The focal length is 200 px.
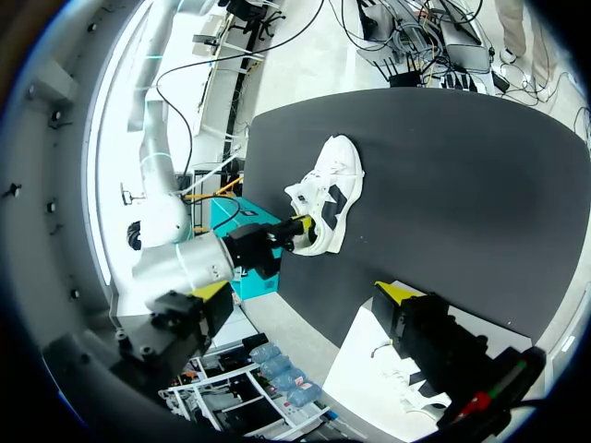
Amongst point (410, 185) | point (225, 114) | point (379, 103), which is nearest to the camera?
point (410, 185)

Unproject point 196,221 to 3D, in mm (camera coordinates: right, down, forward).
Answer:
(-1801, 92, 3034)

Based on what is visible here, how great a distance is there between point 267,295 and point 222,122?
290.5cm

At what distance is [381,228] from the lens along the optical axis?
0.39 m

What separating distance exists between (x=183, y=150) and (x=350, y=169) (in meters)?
3.12

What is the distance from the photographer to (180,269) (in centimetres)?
25.4

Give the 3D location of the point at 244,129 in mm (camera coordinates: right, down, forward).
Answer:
(-871, -1357, 2733)

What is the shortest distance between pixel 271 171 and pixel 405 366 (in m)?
0.73

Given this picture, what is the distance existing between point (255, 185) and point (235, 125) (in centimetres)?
281.7

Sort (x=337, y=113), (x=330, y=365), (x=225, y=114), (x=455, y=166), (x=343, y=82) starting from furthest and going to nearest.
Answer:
(x=225, y=114)
(x=330, y=365)
(x=343, y=82)
(x=337, y=113)
(x=455, y=166)

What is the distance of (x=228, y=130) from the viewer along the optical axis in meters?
3.05

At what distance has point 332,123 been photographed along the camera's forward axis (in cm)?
46.5

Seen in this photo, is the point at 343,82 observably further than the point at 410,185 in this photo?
Yes

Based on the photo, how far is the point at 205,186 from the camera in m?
3.06

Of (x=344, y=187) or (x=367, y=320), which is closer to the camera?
(x=367, y=320)

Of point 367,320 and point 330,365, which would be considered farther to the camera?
point 330,365

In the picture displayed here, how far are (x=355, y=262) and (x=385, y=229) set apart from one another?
114 millimetres

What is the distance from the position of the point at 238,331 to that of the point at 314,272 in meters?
2.96

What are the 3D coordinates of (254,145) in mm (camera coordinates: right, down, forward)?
(-205, -320, 816)

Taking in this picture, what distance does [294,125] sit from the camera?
58.9cm

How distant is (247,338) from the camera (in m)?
2.51

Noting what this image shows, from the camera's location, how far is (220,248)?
29.5 centimetres

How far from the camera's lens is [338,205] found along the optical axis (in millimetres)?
419
